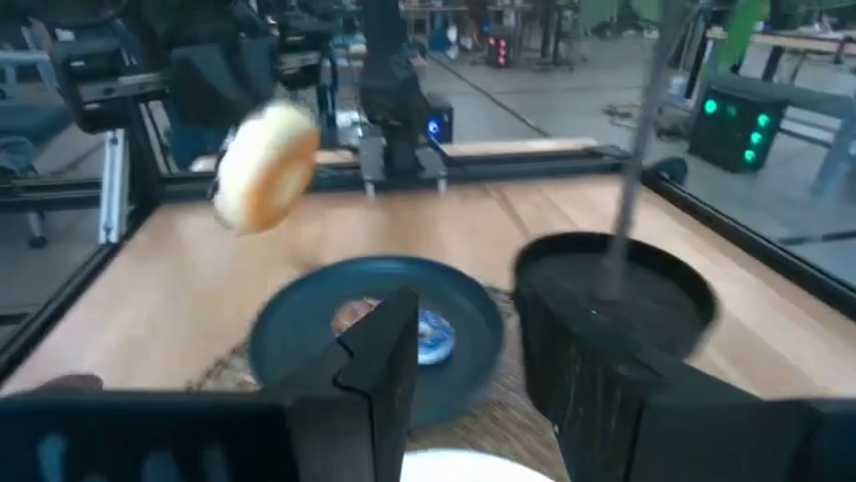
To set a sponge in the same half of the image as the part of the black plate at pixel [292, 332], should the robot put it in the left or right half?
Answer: left
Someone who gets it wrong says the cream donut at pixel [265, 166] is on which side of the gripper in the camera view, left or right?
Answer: right
